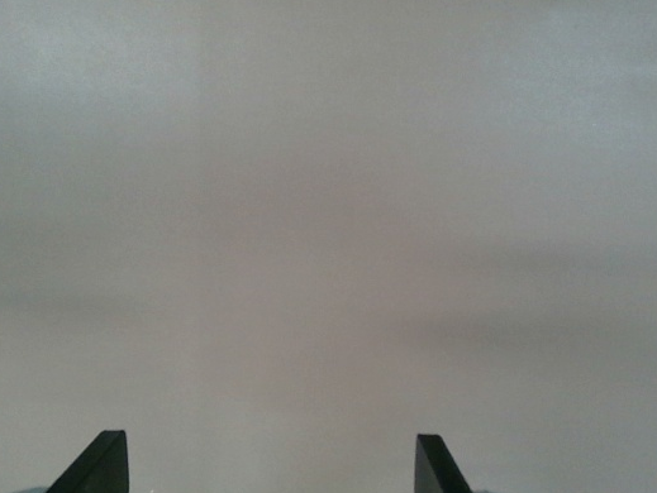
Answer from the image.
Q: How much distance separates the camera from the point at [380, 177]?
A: Roughly 21.7 inches.
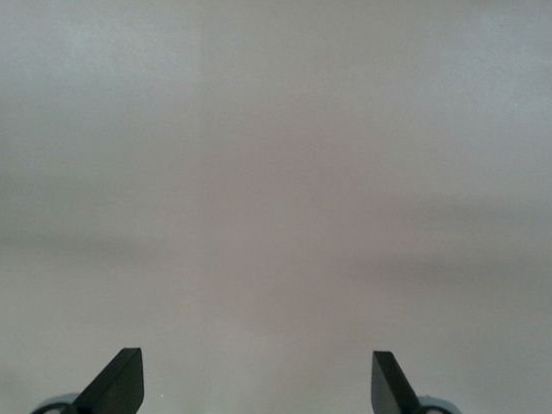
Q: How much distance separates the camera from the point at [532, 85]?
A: Roughly 20.1 inches.
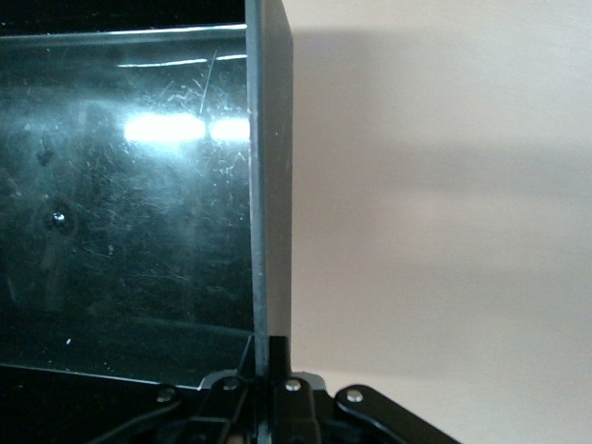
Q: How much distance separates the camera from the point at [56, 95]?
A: Roughly 8.6 inches.
